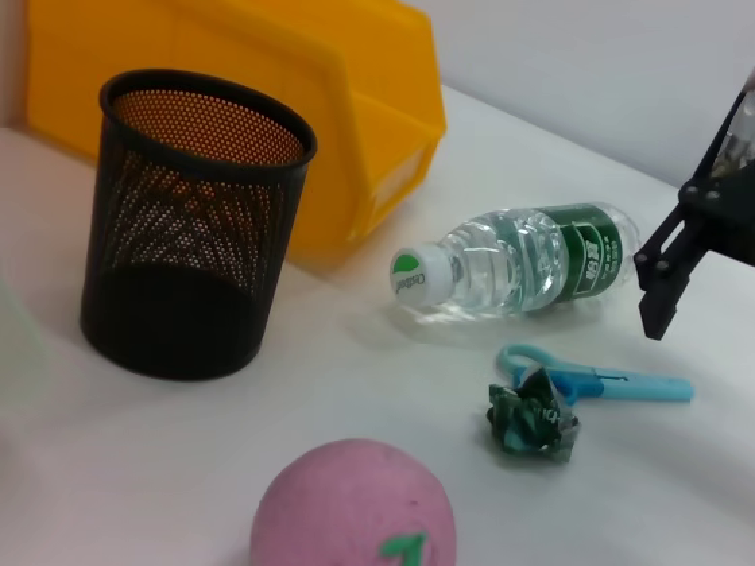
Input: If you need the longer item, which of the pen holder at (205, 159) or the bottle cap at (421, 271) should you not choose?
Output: the bottle cap
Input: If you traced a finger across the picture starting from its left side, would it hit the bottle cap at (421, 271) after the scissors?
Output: no
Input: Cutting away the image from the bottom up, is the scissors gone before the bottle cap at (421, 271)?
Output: yes
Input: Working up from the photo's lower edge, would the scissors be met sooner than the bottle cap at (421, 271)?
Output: yes
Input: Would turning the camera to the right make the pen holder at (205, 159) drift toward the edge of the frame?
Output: yes
